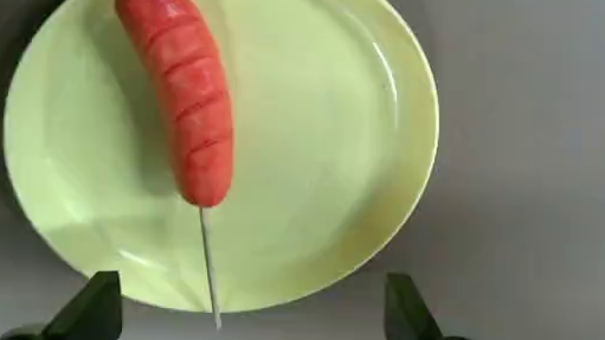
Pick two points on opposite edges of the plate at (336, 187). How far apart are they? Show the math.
Actual size ≈ 18.6 cm
Opposite edges: (4, 126), (437, 126)
Size in pixels = 437 - 4 = 433 px
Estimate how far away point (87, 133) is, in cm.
20.7
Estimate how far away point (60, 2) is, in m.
0.179
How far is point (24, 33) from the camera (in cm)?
18.3
